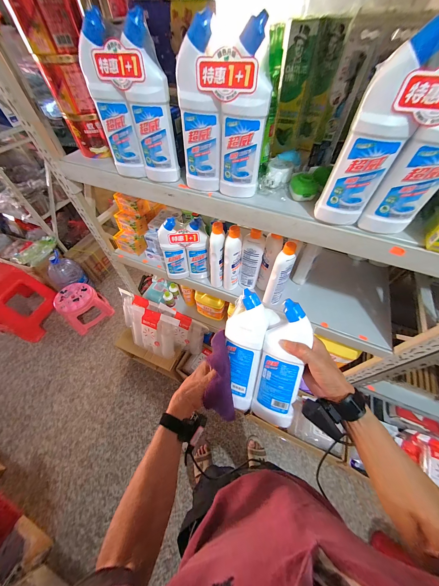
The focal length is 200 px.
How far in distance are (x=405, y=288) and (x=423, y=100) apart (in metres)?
0.909

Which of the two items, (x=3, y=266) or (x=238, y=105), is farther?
(x=3, y=266)

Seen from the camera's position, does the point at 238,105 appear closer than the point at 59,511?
Yes

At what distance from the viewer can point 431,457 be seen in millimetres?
907

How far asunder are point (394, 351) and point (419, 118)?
618 millimetres

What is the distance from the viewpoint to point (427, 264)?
39.2 cm

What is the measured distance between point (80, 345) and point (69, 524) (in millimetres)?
1006

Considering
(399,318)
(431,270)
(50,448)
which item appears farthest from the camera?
(50,448)

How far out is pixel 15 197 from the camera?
4.510 ft

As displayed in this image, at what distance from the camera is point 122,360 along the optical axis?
5.000 ft

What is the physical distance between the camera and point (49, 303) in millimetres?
1788

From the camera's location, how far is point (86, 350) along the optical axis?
160.0 centimetres

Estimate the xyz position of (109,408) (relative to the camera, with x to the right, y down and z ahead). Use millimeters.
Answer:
(-722, 755, 1331)

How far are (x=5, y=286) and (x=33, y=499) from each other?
136.5 cm

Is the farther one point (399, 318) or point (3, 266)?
point (3, 266)

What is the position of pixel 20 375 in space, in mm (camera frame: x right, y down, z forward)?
(-1450, 597, 1475)

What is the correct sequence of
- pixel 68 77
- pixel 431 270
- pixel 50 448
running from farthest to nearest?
pixel 50 448, pixel 68 77, pixel 431 270

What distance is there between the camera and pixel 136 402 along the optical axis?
53.13 inches

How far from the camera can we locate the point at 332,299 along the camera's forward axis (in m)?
0.781

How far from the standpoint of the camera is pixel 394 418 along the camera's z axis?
1063 millimetres

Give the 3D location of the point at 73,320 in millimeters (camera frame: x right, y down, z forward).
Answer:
(-1106, 210, 1532)

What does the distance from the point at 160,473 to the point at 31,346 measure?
185.3 centimetres

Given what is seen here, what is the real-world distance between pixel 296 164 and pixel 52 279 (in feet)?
6.802
